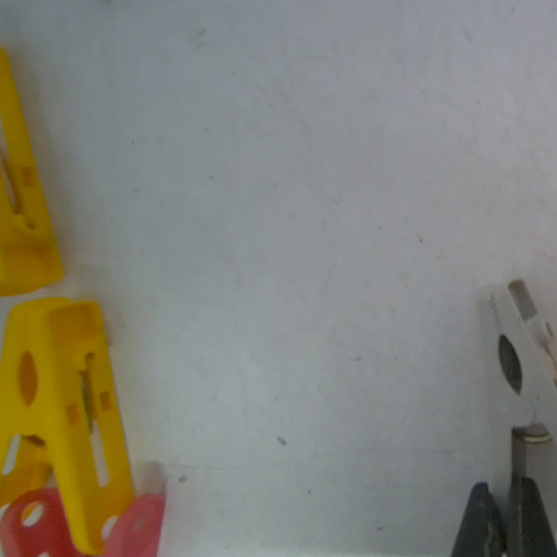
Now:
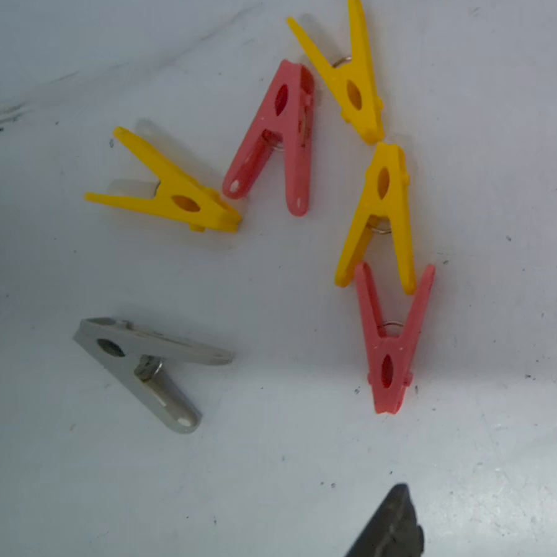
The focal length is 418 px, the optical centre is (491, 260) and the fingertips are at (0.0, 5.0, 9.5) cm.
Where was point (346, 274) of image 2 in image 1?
out of view
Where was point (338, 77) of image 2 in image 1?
out of view
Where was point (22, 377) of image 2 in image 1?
out of view
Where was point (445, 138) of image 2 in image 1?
[165, 272]
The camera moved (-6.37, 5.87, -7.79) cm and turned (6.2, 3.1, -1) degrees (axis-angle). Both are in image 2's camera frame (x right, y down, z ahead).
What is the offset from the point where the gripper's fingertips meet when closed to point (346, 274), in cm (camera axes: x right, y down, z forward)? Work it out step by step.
In image 1: out of view, so can't triangulate
Estimated depth ≈ 16.0 cm
Right of the camera = (x - centre x) · depth / focal length = (346 - 491) · 16.0 / 418 = -5.6 cm
Down from the camera = (y - centre y) · depth / focal length = (274 - 260) · 16.0 / 418 = 0.5 cm
Offset = (right, down, depth) - fingertips = (-5.6, 0.5, 16.0) - (0.0, 5.0, 9.5) = (-5.6, -4.5, 6.5) cm
Would the fingertips close on that exact spot? no
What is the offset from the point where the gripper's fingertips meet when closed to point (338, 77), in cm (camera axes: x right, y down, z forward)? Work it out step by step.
In image 1: out of view, so can't triangulate
Estimated depth ≈ 16.1 cm
Right of the camera ≈ -5.9 cm
Down from the camera ≈ -6.6 cm
Offset = (right, down, depth) - fingertips = (-5.9, -6.6, 16.1) - (0.0, 5.0, 9.5) = (-5.9, -11.6, 6.6) cm
Would the fingertips close on that exact spot? no
